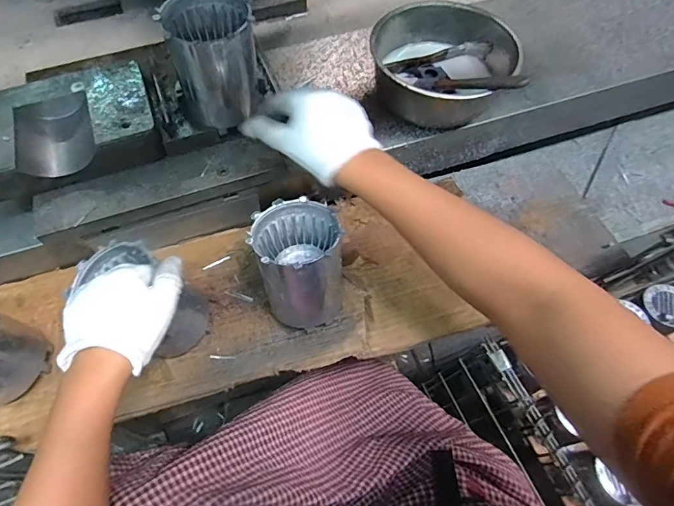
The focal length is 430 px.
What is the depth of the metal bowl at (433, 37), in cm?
57.6
